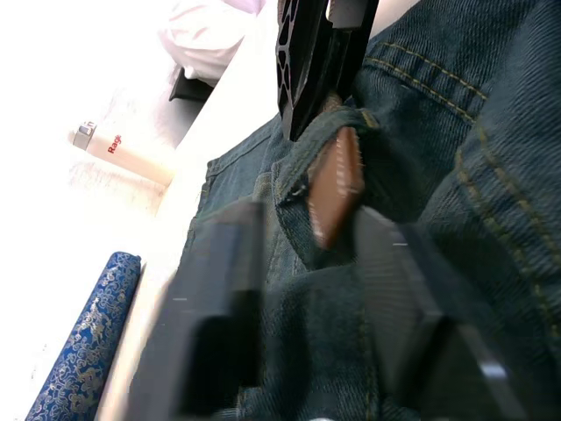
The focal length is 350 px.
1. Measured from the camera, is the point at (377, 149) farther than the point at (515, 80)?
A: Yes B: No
A: Yes
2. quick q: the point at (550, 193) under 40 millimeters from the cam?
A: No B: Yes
A: No
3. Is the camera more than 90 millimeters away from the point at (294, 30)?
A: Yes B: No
A: Yes
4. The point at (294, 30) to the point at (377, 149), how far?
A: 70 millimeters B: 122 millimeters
A: 70 millimeters
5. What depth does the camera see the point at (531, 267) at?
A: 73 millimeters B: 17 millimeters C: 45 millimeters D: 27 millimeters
A: 73 millimeters
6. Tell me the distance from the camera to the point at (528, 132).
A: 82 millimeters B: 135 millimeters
A: 82 millimeters
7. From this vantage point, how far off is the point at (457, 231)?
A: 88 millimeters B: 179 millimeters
A: 88 millimeters
